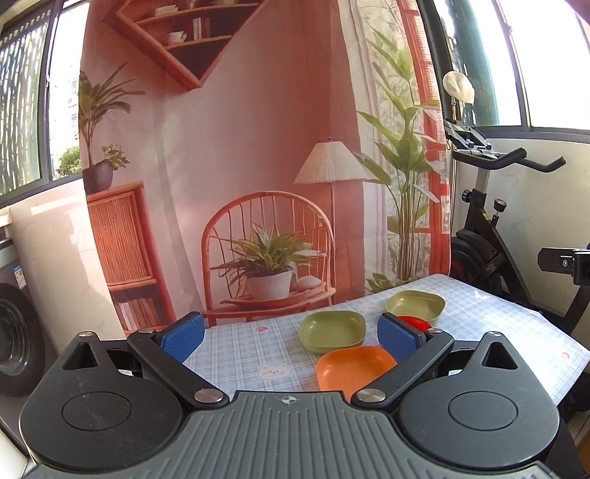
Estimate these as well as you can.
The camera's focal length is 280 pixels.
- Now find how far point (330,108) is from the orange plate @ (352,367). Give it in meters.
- 0.698 meters.
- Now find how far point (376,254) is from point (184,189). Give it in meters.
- 0.658 meters.
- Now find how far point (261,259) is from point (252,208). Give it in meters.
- 0.157 meters.
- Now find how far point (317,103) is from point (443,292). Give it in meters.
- 0.667 meters.
